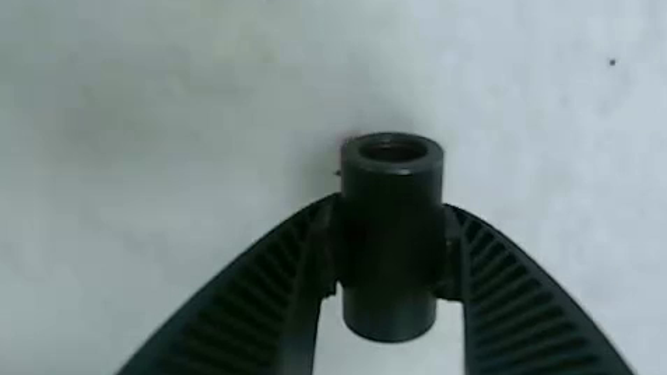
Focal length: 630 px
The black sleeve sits 11.1cm from the camera.
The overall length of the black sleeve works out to 4.0cm.
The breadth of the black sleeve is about 1.9cm.
